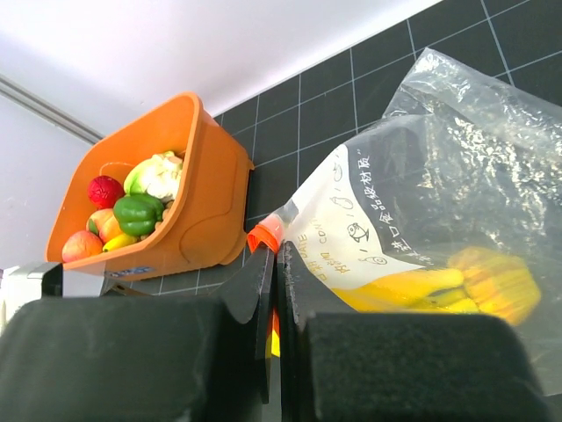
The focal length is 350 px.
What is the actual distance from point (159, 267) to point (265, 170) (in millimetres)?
249

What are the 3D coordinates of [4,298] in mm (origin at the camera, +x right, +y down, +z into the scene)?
(-211, 67, 259)

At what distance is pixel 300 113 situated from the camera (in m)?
0.632

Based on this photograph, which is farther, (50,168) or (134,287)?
(50,168)

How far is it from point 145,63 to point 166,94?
0.283ft

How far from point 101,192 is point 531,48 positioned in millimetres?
729

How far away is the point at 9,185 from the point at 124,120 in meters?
0.289

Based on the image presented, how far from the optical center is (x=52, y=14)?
0.617 m

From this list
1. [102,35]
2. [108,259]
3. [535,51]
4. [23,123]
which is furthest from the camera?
[23,123]

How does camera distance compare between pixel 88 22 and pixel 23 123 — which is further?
pixel 23 123

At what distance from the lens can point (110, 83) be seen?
2.485ft

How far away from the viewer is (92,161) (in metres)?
0.721

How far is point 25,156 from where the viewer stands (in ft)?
2.499

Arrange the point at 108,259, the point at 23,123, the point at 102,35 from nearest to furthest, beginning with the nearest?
the point at 108,259, the point at 102,35, the point at 23,123

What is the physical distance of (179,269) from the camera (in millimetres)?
587

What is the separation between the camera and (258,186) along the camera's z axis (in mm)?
620

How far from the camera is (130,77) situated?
0.740 m

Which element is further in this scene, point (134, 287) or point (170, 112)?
point (134, 287)

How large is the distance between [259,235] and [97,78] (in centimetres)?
78.7

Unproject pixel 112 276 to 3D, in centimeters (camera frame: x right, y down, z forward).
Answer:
(-32.3, 12.5, 65.1)

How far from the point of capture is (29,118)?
30.96 inches

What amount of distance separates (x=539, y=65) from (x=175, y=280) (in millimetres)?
645

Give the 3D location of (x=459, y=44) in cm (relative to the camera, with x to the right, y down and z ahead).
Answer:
(25.7, -24.1, 49.3)
